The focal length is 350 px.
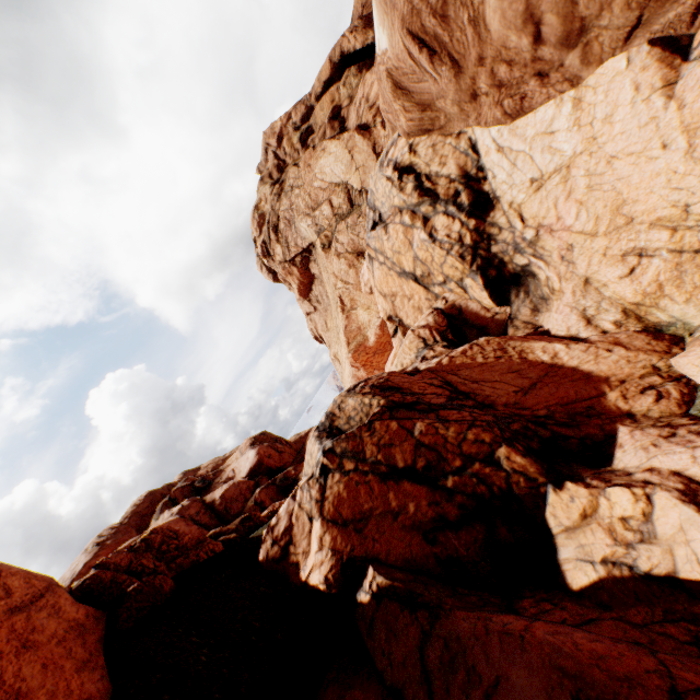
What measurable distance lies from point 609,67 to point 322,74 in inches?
1152

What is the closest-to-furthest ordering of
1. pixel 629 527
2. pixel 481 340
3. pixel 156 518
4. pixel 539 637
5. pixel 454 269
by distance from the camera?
pixel 539 637, pixel 629 527, pixel 481 340, pixel 454 269, pixel 156 518

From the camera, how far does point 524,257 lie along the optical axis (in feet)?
38.8

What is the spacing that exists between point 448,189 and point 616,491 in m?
11.7

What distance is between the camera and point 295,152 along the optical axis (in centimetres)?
3456

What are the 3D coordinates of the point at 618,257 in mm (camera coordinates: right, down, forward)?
(6887, -2370, 8977)

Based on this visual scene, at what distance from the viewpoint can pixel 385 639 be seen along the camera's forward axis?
5836 mm

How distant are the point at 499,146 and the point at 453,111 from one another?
7.40 feet

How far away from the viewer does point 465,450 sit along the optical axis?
24.8 feet

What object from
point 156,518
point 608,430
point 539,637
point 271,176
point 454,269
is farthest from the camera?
point 156,518

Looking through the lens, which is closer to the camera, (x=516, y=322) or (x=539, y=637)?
(x=539, y=637)

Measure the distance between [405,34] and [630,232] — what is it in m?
9.74

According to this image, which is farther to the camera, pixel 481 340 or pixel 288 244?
pixel 288 244

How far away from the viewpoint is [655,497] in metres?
5.15

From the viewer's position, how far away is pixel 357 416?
9445 millimetres

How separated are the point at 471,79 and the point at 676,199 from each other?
7.34 meters

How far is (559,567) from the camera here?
237 inches

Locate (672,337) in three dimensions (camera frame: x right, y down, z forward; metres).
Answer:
(7.29, -0.28, 7.92)

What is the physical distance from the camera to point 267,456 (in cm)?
5147

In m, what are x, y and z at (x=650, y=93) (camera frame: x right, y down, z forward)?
(7.03, -6.01, 8.20)

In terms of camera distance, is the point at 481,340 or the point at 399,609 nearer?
the point at 399,609

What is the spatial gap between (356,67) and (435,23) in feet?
74.9

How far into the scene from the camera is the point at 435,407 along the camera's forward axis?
887 cm
